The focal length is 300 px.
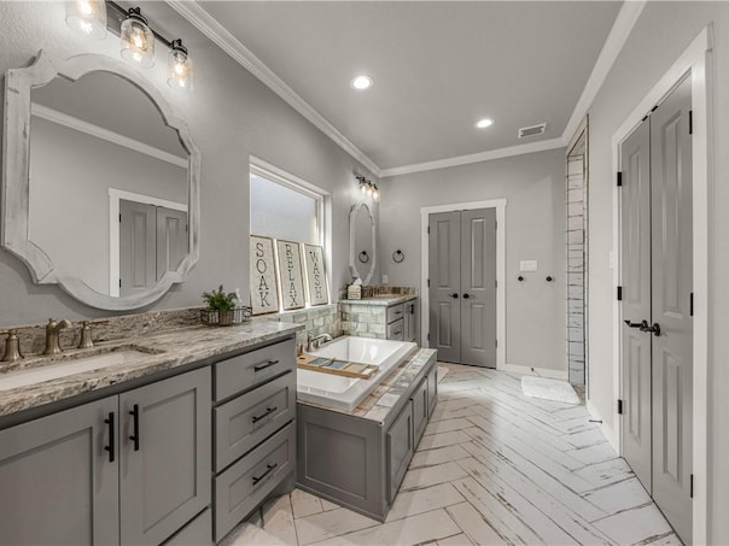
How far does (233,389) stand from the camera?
136 cm

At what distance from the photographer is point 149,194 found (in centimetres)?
158

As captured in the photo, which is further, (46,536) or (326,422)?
(326,422)

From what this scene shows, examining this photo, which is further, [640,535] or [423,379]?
[423,379]

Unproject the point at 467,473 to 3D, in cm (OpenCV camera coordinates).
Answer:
(65, 127, 194)

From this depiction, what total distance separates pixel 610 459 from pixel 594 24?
2850 millimetres

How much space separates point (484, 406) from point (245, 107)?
10.7 ft

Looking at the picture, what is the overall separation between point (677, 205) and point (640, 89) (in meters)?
0.85

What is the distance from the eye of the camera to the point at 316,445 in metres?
1.72

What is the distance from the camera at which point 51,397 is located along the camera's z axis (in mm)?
791

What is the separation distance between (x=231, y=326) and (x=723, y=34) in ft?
8.33

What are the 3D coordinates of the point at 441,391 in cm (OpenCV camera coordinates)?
(82, 127, 327)

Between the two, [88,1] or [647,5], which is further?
[647,5]

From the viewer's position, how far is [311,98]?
273 centimetres

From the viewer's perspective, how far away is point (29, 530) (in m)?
0.78

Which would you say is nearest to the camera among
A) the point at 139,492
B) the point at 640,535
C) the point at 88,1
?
the point at 139,492

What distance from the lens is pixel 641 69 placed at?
179cm

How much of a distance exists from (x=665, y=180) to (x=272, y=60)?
2566mm

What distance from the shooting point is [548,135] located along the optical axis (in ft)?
11.6

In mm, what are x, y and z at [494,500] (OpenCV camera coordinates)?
(723, 1276, 1709)

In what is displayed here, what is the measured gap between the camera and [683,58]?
1.36m

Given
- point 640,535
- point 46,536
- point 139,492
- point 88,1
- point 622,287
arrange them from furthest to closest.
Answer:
point 622,287
point 640,535
point 88,1
point 139,492
point 46,536

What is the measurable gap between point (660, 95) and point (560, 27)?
0.82 m
